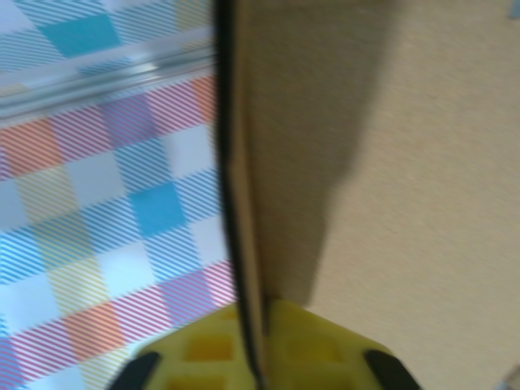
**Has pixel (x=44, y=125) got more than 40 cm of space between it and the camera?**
yes

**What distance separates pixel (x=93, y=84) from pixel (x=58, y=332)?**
44 cm

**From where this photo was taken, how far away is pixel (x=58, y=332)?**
56 cm

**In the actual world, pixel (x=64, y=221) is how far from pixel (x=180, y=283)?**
24 cm

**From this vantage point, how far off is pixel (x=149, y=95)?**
60 cm

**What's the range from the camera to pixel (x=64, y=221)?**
57 cm

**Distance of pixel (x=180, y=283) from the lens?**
60 cm

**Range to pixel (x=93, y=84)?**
56 cm

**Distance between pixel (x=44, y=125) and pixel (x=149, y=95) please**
19 cm

